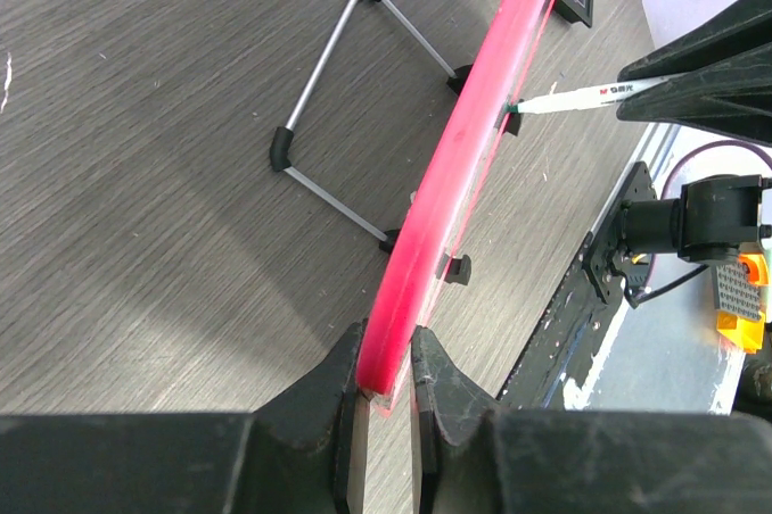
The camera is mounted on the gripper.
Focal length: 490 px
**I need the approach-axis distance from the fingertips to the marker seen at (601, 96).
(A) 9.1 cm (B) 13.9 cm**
(B) 13.9 cm

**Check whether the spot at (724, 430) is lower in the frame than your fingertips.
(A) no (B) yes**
(B) yes

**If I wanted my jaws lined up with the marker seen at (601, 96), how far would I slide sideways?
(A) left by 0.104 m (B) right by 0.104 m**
(B) right by 0.104 m

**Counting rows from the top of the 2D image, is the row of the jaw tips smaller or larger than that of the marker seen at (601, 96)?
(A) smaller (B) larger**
(B) larger

